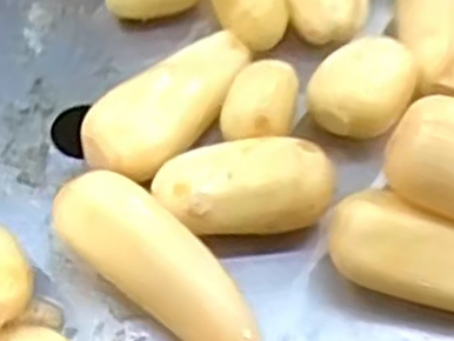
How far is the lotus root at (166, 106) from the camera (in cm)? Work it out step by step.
Edges: (90, 167), (242, 44)
True size ≈ 16.1 cm
Apparent size = √((242 - 90)² + (167 - 44)²) = 196 px
Focal length ≈ 830 px
Depth = focal length × true size / apparent size = 830 × 16.1 / 196 = 68.2 cm
